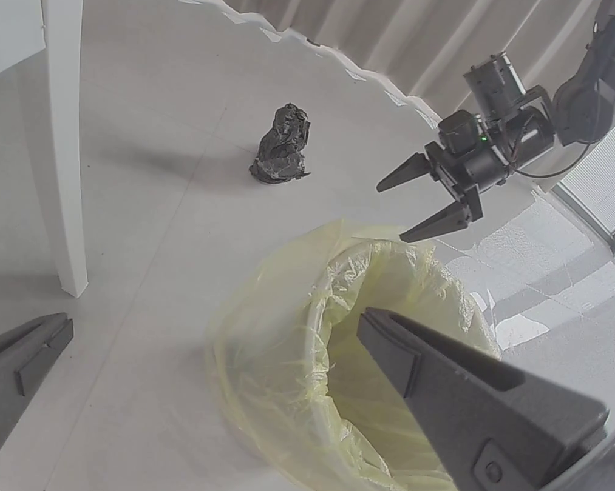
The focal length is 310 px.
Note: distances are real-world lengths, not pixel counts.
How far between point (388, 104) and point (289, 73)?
15.56 inches

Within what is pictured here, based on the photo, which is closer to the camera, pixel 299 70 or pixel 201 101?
pixel 201 101

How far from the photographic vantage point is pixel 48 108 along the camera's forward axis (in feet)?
0.37

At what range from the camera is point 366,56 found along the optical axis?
3.495ft

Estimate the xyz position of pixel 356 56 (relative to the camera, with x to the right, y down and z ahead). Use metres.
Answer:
(0.226, -0.703, 1.098)

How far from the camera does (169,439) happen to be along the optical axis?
34.7 cm

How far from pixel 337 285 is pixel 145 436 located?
0.30 meters

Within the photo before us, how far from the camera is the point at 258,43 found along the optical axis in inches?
34.38

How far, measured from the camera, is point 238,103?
0.68m

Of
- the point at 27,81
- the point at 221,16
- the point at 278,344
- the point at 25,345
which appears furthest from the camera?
the point at 221,16

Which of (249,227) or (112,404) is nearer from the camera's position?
(112,404)

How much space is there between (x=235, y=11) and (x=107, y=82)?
2.275 ft

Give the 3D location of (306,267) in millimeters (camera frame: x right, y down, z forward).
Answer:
(0, 19, 281)

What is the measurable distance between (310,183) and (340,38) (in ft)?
2.62

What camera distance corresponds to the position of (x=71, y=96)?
123mm

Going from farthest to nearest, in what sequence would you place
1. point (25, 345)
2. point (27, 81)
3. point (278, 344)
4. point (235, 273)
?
point (235, 273), point (278, 344), point (27, 81), point (25, 345)

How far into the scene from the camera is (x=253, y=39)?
2.862 feet

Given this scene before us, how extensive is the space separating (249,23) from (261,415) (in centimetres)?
115.4

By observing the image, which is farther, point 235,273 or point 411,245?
point 235,273

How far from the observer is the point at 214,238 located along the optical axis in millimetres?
499

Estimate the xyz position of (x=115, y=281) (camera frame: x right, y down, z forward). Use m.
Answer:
(-0.256, 0.062, 0.385)

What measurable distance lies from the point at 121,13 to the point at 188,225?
73.5cm

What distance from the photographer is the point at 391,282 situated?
0.34 metres
